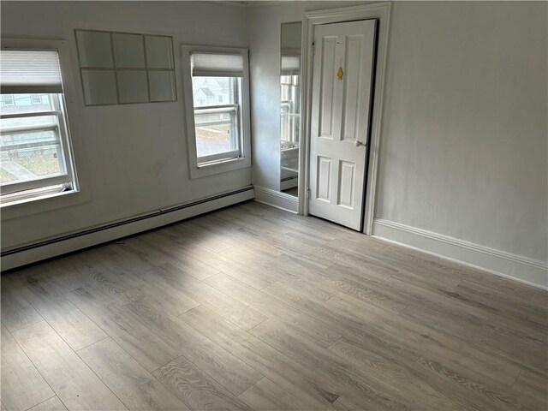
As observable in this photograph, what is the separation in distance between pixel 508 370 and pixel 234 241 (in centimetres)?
251

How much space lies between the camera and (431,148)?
344 centimetres

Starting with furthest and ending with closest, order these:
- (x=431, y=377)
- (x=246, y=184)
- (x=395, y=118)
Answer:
(x=246, y=184)
(x=395, y=118)
(x=431, y=377)

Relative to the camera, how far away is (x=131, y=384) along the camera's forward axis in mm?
2117

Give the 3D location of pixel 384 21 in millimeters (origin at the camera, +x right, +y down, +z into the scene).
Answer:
(976, -1617, 3434)

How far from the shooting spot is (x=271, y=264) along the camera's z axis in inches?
136

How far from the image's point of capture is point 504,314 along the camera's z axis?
8.99 ft

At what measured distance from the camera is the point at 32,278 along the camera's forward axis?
321 centimetres

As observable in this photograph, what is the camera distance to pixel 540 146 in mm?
2869

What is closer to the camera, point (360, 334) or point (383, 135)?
point (360, 334)

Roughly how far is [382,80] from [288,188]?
1706 millimetres

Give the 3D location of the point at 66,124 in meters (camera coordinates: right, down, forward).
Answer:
(-1.79, -0.70, 3.37)

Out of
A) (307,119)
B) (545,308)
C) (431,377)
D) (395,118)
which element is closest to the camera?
(431,377)

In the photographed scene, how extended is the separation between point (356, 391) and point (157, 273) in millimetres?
1929

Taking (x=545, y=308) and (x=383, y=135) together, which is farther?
(x=383, y=135)

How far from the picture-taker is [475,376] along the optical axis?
2188 mm

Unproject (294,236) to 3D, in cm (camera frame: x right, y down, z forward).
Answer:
(21, 32, 405)

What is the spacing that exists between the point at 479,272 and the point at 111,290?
3017 mm

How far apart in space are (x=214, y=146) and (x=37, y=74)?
1993 millimetres

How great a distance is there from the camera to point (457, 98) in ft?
10.5

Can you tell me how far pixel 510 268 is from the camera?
3.19 meters

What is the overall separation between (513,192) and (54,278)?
376 cm
